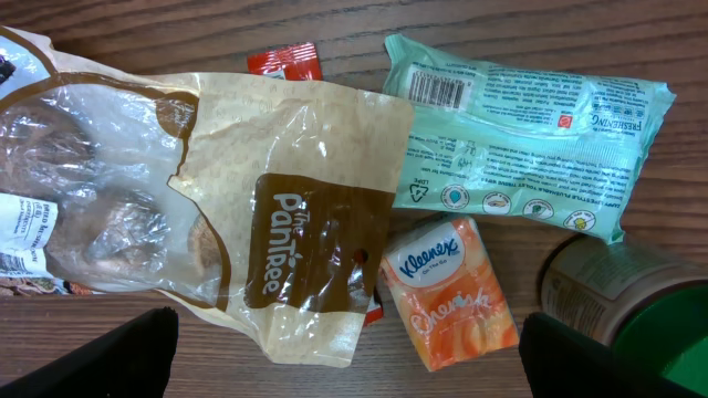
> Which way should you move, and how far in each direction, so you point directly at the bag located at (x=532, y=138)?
Correction is 0.082 m to the right and 0.028 m up.
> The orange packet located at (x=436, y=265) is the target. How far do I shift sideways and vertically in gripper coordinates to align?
To line the gripper up with the orange packet located at (x=436, y=265) in its own frame, it should move 0.041 m to the right and 0.031 m down.
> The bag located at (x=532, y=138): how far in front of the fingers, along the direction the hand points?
0.087 m from the fingertips.
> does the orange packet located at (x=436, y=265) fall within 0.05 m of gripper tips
No
